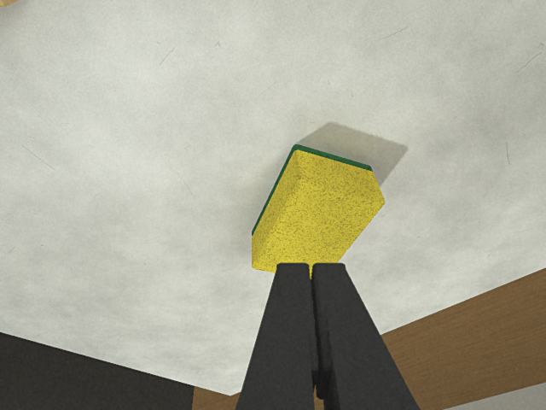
how far away is the sponge located at 314,210 from the camera in this shot Answer: 0.226 m
Estimate how far from the lens the point at 174,152 is. Answer: 0.237 m
Report the depth value at the point at 100,228. Answer: 0.285 m
is the point at 511,231 behind the point at 177,32 depth-wise Answer: yes
What depth does the camera see the point at 262,18 at? Answer: 0.181 m
